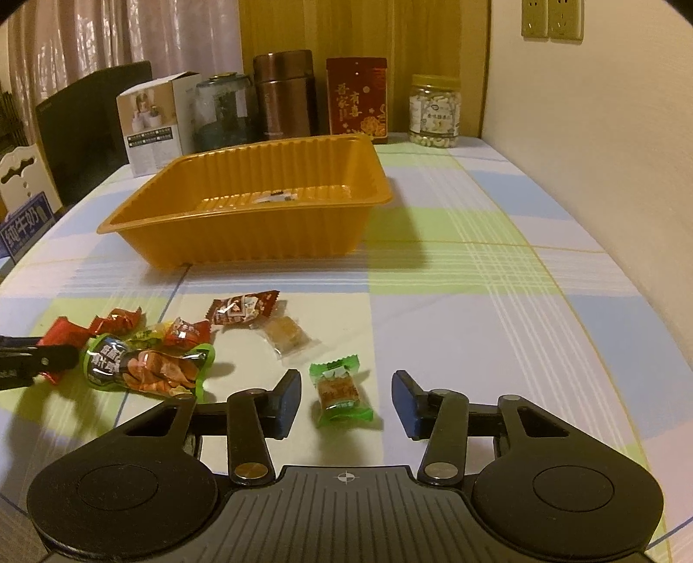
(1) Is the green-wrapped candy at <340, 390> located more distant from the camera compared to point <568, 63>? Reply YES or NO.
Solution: NO
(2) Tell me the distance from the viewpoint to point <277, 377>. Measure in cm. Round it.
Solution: About 19cm from the camera.
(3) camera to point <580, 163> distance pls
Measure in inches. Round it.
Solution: Maybe 13in.
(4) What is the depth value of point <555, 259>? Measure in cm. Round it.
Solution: I'd say 28cm.
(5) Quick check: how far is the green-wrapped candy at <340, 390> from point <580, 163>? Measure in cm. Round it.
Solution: Approximately 42cm.
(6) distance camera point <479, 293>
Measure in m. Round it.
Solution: About 0.25m.
